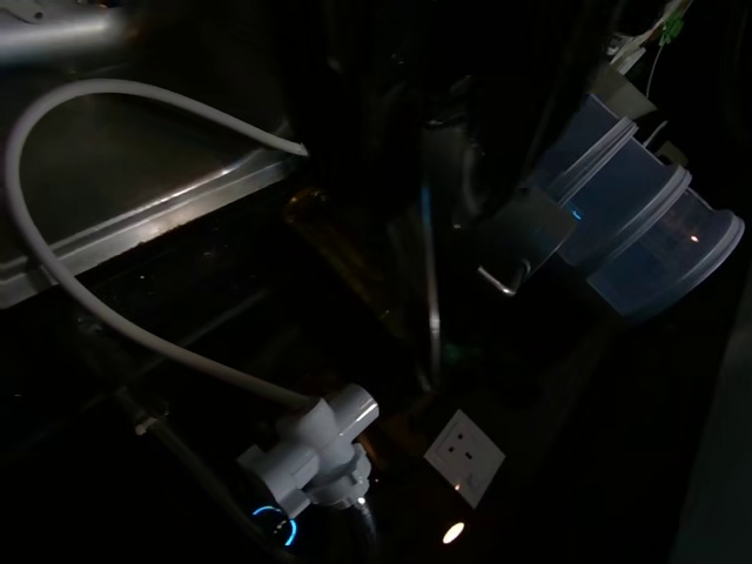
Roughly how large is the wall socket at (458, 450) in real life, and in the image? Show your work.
True size ≈ 8.2 cm
Opposite edges: (441, 433), (490, 482)
Apparent size = √((490 − 441)² + (482 − 433)²) = 69 px
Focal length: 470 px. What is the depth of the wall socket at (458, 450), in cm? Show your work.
Depth = focal length × true size / apparent size = 470 × 8.2 / 69 = 55.9 cm
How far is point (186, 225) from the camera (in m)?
0.44
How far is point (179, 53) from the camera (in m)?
0.46
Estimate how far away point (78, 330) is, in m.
0.40
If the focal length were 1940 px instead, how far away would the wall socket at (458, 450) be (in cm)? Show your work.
Depth = focal length × true size / apparent size = 1940 × 8.2 / 69 = 230.6 cm
